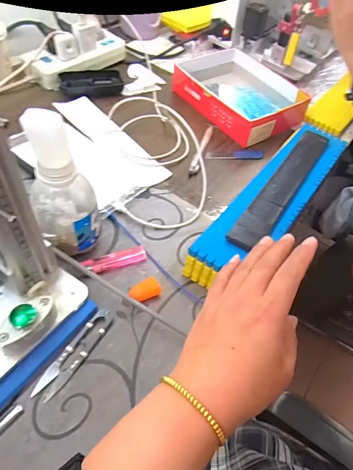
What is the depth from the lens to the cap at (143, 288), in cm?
42.3
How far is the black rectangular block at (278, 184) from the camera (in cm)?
51.3
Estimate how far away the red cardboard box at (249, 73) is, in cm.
69.4
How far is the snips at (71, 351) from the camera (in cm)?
37.1
